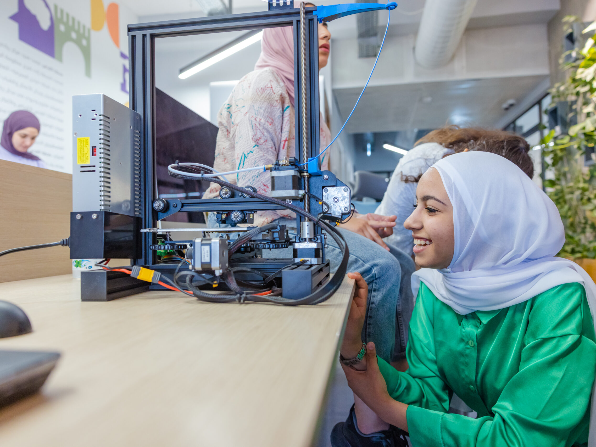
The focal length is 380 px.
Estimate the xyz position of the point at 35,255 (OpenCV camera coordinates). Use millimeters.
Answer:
(-668, 80, 970)

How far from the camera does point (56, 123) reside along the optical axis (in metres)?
2.70

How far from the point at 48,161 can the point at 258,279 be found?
2624 mm

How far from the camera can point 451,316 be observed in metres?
0.83

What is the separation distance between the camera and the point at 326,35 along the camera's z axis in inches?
55.7

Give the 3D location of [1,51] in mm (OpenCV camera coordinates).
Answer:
(-1759, -1020, 2255)

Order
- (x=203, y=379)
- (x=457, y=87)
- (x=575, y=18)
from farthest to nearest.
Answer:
(x=457, y=87), (x=575, y=18), (x=203, y=379)

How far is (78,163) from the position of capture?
2.02 feet

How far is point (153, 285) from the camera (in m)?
0.66

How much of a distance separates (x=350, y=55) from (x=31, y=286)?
15.3 feet

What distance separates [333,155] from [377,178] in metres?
0.47

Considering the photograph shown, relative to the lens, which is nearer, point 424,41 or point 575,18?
point 575,18

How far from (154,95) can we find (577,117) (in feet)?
12.8

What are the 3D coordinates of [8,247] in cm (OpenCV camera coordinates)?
(-69, 6, 90)

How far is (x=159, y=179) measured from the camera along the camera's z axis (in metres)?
1.04

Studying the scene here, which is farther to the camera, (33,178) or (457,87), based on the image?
(457,87)

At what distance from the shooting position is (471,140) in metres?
1.56

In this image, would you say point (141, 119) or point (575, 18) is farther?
point (575, 18)

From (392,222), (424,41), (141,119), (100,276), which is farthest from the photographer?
(424,41)

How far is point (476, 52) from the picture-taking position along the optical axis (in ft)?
14.6

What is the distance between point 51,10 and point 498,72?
14.5 ft

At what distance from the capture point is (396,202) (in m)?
1.64

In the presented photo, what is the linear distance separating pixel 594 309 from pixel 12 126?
2.88 meters
